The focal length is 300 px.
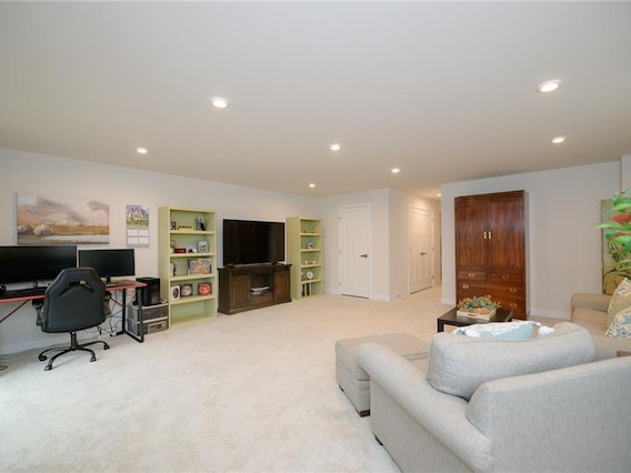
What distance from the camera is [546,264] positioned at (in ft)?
16.5

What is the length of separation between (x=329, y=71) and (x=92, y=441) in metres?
2.87

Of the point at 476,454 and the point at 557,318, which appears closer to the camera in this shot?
the point at 476,454

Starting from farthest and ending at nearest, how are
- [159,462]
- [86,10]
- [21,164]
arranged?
[21,164]
[159,462]
[86,10]

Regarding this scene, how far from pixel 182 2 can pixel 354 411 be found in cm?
271

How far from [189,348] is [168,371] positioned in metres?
0.64

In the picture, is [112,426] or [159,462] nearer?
[159,462]

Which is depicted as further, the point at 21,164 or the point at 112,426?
the point at 21,164

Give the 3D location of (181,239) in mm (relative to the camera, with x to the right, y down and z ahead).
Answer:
(-2276, 47, 5125)

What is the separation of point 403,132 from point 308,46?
5.52ft

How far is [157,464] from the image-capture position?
1747 millimetres

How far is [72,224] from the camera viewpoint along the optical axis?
13.0 feet

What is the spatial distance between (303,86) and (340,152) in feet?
5.52

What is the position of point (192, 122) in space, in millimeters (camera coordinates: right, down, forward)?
(-1151, -1064, 2826)

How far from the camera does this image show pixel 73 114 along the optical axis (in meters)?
2.64

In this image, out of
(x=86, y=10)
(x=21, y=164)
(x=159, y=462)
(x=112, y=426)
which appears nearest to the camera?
(x=86, y=10)

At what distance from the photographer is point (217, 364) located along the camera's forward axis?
3128mm

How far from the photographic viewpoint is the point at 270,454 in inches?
71.8

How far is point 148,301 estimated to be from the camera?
4280mm

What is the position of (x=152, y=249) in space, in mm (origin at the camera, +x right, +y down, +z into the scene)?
(-2569, 201, 4754)

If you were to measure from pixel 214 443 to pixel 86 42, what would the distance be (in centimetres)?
250

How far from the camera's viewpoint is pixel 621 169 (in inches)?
169

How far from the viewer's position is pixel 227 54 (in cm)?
182
